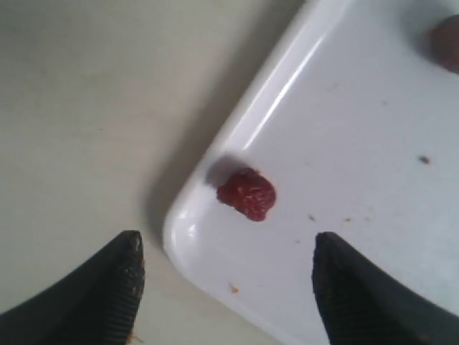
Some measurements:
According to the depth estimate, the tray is 18.4 centimetres from the camera.
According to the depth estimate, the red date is 17.3 centimetres from the camera.
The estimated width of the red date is 2.6 centimetres.
